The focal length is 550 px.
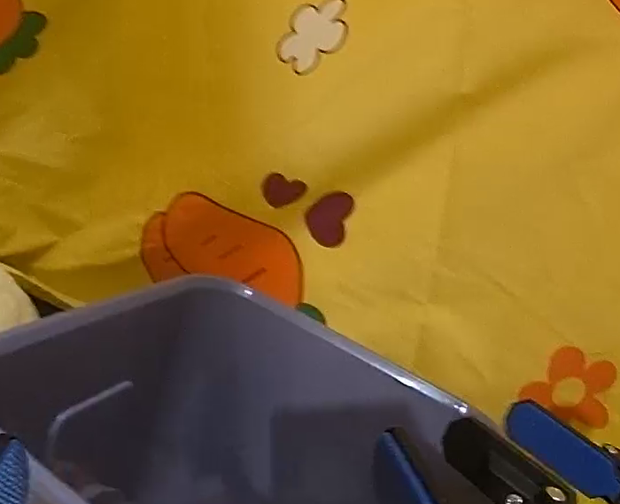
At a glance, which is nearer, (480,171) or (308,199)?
(480,171)

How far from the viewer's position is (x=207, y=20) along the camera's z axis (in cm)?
44.5

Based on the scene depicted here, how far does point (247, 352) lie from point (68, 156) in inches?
11.22

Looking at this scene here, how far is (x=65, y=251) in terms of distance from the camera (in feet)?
1.717

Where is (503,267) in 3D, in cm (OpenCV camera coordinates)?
(15.4, 0.9, 40.9)

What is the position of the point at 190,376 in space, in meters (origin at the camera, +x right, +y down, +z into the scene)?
(-0.082, 0.086, 0.362)

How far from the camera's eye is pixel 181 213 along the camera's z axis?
0.456 meters

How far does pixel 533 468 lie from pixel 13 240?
50.6 cm

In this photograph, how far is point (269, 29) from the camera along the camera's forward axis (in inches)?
16.75

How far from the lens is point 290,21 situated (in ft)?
1.372

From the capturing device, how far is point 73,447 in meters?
0.269

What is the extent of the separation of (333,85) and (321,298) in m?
0.184

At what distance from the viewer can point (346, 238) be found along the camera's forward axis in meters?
0.457

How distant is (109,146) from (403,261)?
0.985ft

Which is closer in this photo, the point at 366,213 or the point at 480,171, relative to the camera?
the point at 480,171

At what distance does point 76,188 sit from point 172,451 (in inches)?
11.33

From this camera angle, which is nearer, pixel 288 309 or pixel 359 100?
pixel 288 309

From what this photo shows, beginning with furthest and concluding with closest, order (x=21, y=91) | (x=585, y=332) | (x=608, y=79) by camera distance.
(x=21, y=91) → (x=585, y=332) → (x=608, y=79)

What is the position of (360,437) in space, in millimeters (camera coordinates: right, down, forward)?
(36, 121, 344)

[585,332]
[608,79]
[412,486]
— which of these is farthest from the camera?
[585,332]

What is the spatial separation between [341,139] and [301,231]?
94 millimetres

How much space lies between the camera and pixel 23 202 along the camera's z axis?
484 millimetres

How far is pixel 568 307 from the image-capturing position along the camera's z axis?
39.1cm
